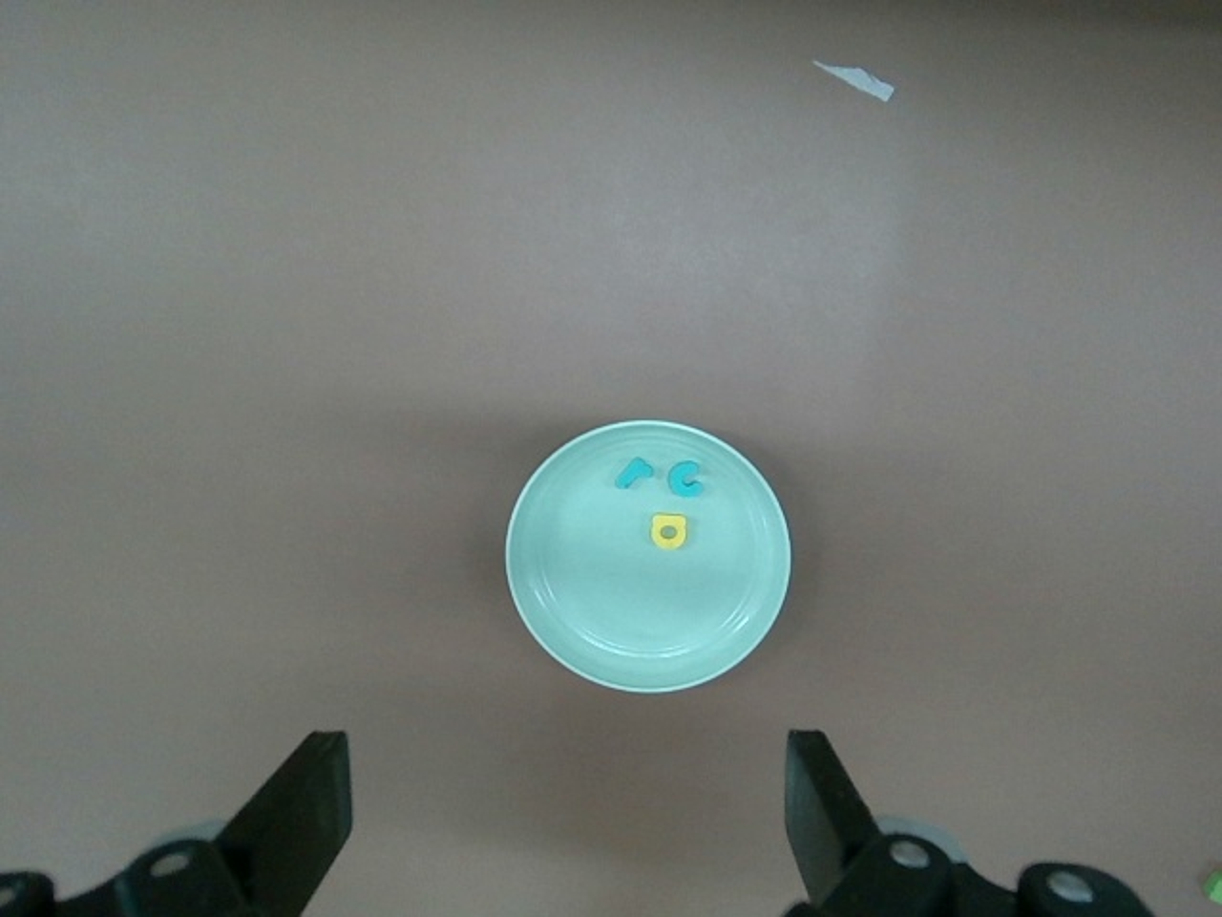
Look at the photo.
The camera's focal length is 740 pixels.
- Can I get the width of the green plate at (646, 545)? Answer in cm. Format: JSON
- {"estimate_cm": 19.7}
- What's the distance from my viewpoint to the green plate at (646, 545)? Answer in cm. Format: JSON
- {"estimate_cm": 53.6}
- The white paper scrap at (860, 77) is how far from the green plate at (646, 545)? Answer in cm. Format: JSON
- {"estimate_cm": 34.2}
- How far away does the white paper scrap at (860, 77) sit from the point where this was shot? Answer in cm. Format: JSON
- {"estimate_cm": 47.4}
